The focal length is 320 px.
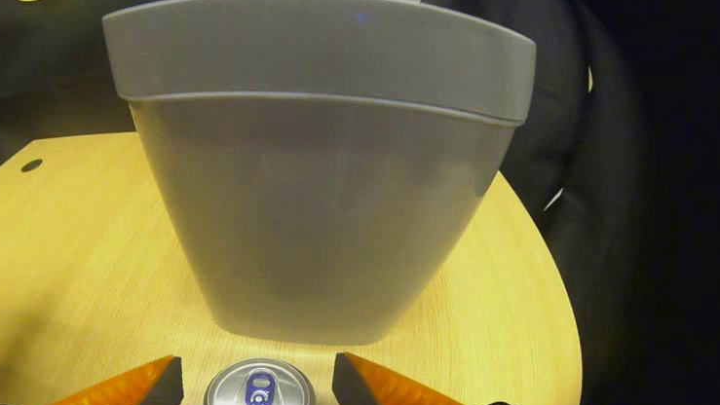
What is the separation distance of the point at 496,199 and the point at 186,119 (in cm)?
54.5

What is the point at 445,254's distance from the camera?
19.3 centimetres

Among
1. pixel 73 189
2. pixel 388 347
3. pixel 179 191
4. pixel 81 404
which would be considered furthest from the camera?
pixel 73 189

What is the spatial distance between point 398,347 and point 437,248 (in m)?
0.15

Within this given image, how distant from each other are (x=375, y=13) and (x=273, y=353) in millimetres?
279

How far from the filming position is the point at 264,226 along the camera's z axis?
0.508 feet

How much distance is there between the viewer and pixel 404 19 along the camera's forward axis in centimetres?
9.9

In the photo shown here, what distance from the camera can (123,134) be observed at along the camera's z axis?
0.51m

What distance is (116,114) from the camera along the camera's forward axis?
1.573 ft

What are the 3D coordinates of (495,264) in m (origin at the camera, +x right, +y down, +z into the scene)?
(0.192, 0.087, 0.395)

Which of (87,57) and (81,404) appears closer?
(81,404)

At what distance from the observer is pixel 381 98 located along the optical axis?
11.7 cm

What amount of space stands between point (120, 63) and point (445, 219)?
0.18 metres

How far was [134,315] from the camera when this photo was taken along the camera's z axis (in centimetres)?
22.4

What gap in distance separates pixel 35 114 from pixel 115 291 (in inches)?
24.04

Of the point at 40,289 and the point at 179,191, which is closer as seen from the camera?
the point at 179,191

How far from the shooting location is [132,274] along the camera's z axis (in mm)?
263

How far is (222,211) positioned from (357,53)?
10.7 cm

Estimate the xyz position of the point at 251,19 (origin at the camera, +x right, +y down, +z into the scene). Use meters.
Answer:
(-0.032, -0.077, 0.091)

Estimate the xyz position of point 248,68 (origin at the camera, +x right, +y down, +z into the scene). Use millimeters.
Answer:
(-38, -59, 103)

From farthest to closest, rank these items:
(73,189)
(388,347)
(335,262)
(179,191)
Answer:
(73,189), (388,347), (335,262), (179,191)

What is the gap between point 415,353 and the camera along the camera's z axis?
265 mm

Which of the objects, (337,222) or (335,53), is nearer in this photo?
(335,53)
